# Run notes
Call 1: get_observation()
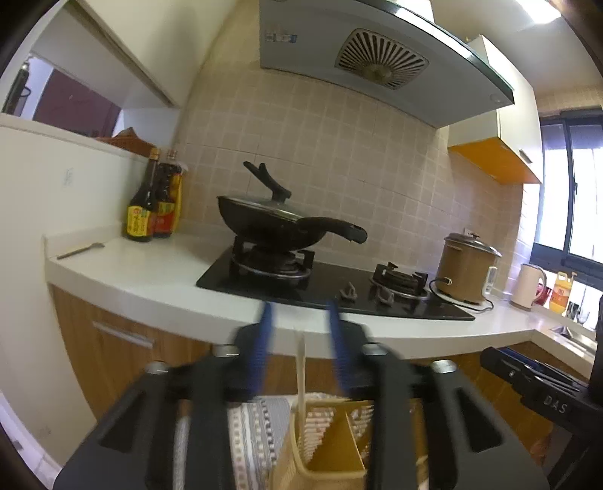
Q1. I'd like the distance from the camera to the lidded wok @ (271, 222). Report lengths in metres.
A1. 0.495 metres

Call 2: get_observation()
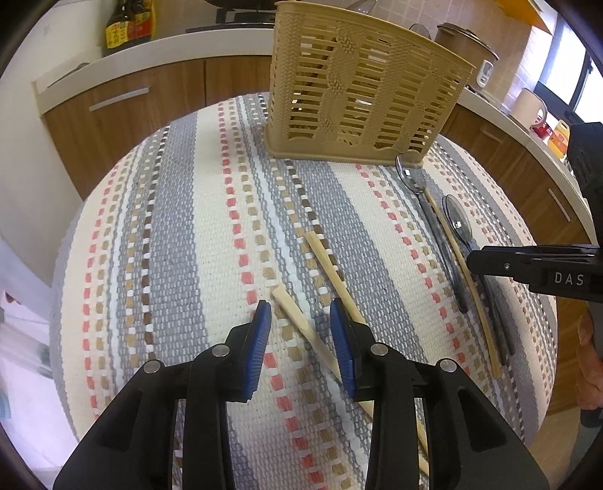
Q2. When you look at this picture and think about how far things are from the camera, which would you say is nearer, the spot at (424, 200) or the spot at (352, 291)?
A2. The spot at (352, 291)

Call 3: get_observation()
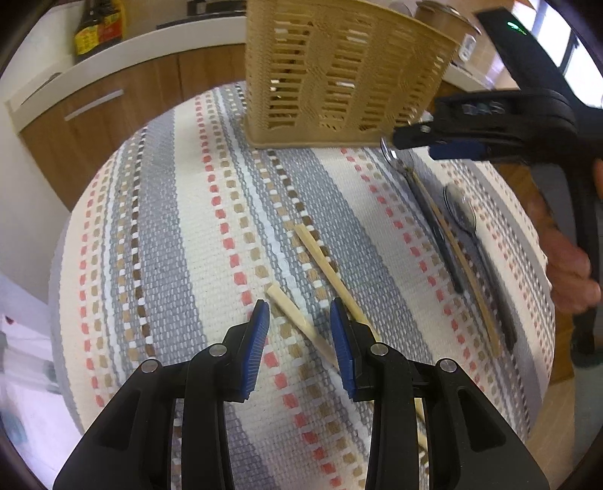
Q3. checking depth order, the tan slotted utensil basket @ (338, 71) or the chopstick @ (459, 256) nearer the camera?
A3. The tan slotted utensil basket

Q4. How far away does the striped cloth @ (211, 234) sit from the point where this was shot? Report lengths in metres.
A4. 0.150 metres

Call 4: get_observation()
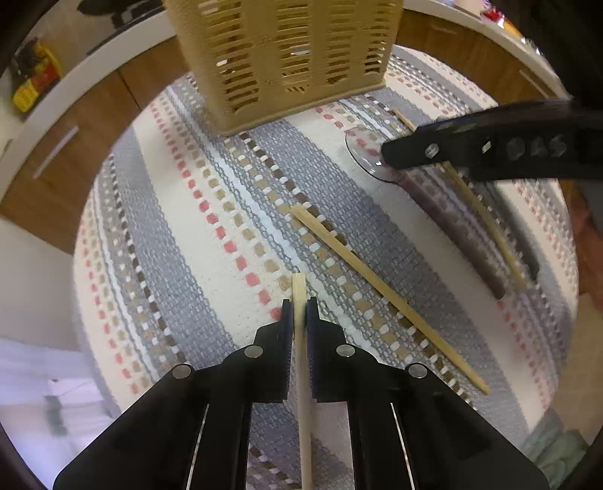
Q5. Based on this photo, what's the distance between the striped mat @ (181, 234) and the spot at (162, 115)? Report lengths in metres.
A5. 0.159 metres

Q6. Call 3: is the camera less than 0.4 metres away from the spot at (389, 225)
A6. Yes

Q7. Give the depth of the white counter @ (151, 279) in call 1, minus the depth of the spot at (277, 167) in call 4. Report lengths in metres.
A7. 0.196 metres

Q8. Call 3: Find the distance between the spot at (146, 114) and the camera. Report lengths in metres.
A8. 0.302 metres

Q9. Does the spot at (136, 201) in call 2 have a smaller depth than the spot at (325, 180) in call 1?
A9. Yes

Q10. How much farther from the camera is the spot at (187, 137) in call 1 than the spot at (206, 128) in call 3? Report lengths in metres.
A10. 0.570 metres

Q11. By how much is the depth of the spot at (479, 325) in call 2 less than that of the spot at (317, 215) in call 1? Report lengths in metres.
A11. 0.769 metres

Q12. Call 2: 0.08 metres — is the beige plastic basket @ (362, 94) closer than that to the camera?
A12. No

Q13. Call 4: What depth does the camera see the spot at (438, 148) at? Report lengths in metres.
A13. 0.102 metres

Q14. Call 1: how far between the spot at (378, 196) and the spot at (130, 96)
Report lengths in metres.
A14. 1.104 metres

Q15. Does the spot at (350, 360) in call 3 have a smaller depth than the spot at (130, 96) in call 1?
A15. Yes

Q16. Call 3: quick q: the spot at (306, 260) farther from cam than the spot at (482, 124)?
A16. Yes

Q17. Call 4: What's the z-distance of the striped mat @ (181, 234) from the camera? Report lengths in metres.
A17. 0.148 metres

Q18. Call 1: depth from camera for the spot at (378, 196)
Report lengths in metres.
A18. 0.932 metres

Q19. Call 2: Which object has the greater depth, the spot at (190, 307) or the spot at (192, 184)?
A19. The spot at (192, 184)

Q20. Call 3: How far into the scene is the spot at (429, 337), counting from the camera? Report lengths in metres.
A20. 0.133 metres

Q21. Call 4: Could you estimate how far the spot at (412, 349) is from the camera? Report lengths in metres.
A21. 0.120 metres

